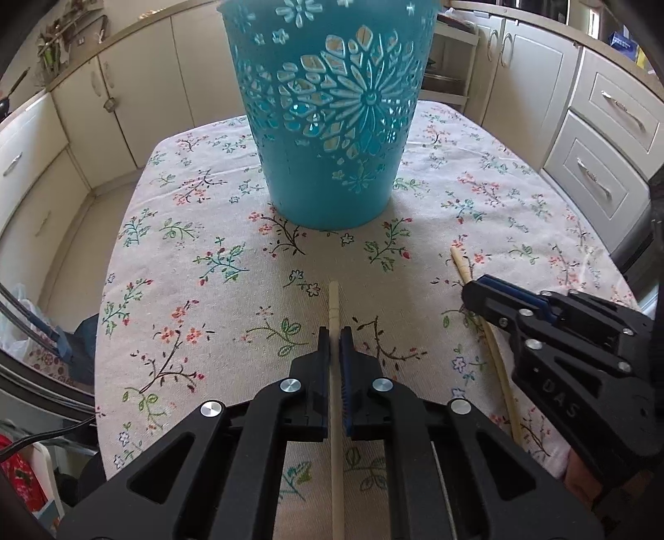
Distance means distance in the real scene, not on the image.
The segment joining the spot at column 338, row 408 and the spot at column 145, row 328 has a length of 130 mm.
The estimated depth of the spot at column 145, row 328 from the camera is 132 mm.
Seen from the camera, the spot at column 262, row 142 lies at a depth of 136 mm.
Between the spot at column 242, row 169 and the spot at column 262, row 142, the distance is 107 mm.
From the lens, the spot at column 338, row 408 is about 109 mm away.
